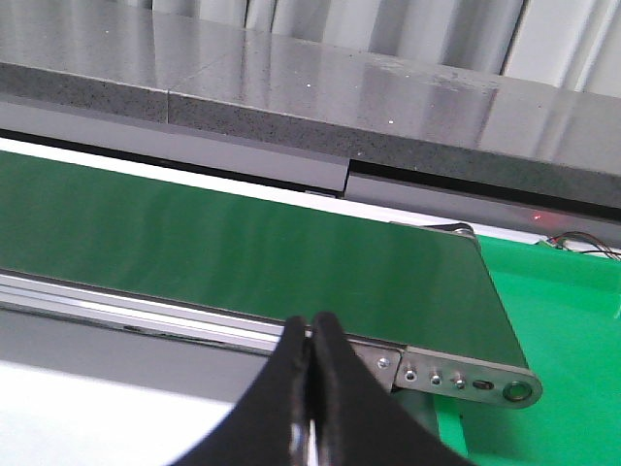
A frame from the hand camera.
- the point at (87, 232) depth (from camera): 12.9 inches.
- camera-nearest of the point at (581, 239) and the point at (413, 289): The point at (413, 289).
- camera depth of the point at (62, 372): 12.3 inches.
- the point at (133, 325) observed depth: 11.2 inches.
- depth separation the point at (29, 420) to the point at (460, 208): 12.9 inches.
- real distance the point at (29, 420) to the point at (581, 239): 23.6 inches.
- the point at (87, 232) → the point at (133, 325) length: 3.3 inches.
